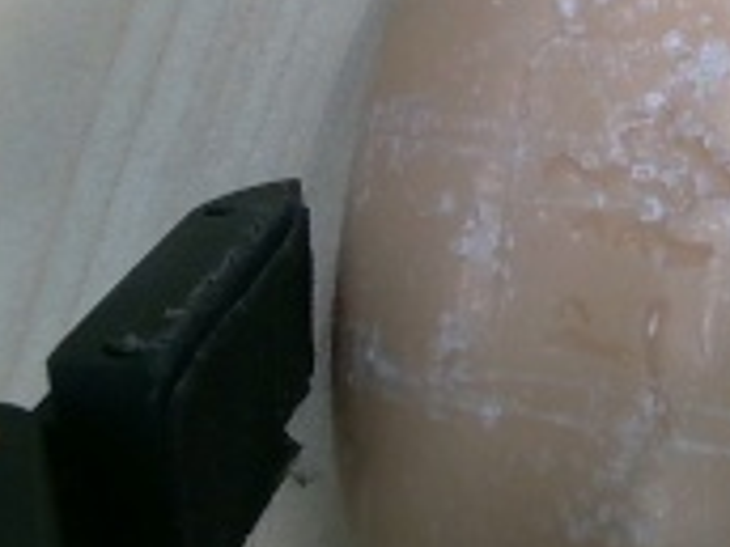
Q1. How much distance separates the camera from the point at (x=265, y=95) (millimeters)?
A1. 116

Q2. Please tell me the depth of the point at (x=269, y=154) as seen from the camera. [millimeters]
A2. 116

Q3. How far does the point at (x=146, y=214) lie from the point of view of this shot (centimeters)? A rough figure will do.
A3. 12

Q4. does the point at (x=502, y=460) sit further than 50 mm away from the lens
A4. Yes.

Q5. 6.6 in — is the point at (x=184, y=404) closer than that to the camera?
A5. Yes.

